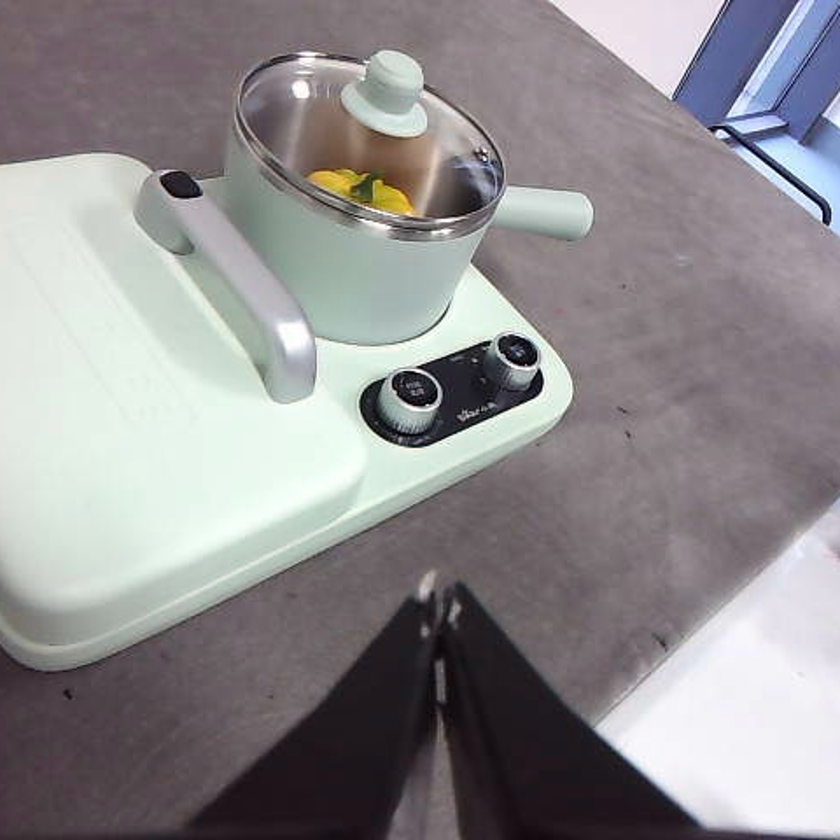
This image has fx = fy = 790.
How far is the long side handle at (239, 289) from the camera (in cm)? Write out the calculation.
Actual span ≈ 13.5 cm
Edge pixels: (152, 175), (313, 387)
Span in pixels = sqrt((313 - 152)^2 + (387 - 175)^2) = 266 px
Depth = focal length * actual span / span in pixels = 790 * 13.5 / 266 = 40.1 cm
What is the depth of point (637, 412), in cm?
59.9
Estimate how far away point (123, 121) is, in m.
0.616
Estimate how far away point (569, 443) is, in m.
0.552
